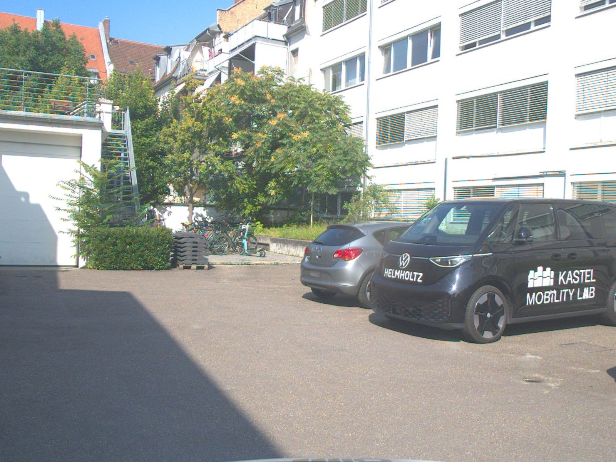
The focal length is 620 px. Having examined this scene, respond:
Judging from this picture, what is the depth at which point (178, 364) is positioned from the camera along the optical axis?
20.7ft

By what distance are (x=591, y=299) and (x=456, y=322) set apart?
8.68 ft

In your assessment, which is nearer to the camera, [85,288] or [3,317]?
[3,317]

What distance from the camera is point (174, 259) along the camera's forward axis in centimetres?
1767

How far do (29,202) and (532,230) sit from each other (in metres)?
14.2

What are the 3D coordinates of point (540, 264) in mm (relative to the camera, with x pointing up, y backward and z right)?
(-444, -8637, 3233)

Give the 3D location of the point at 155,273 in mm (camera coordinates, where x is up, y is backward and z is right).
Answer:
(-1028, -15732, -3847)

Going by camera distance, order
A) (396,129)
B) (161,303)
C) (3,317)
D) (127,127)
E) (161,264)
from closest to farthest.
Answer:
(3,317)
(161,303)
(161,264)
(127,127)
(396,129)

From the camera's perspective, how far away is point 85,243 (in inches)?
683

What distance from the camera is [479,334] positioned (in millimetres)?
7998

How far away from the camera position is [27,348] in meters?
6.51

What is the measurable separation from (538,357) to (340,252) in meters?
4.27

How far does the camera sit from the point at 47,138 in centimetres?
1785

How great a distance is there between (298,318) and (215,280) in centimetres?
611

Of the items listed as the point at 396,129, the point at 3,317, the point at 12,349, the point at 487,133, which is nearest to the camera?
the point at 12,349

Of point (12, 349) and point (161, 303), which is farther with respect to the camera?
point (161, 303)

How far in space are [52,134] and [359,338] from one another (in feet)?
43.4

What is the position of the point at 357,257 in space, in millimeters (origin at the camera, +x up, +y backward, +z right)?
(-438, -10684, 843)

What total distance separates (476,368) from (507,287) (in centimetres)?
206

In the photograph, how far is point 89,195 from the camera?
17594 millimetres

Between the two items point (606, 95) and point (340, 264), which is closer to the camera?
point (340, 264)

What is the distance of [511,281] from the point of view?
8333mm

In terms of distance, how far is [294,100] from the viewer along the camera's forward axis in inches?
1082
